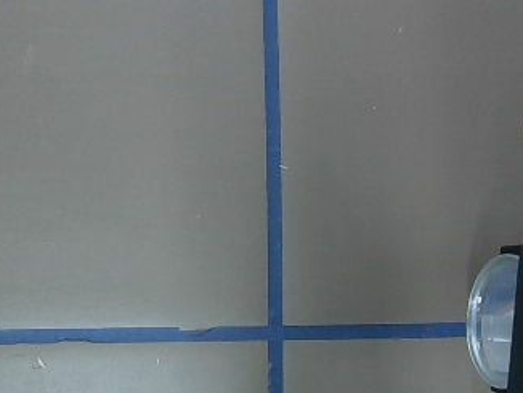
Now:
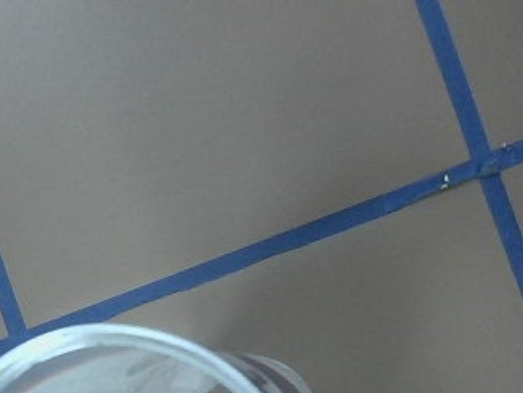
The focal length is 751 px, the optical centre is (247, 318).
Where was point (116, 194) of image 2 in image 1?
out of view
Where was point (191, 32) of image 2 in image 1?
out of view
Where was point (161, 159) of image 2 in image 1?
out of view
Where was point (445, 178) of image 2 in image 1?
out of view
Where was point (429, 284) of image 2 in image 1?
out of view
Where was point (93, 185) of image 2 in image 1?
out of view
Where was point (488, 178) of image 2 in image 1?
out of view
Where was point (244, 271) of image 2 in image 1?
out of view
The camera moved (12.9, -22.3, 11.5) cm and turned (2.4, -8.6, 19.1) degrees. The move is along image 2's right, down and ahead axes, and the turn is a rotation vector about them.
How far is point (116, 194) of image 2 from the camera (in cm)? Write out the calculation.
Same point in image 1: out of view, so can't triangulate
Depth ≈ 37.3 cm
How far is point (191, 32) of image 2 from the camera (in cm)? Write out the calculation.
Same point in image 1: out of view, so can't triangulate
Depth ≈ 36.8 cm
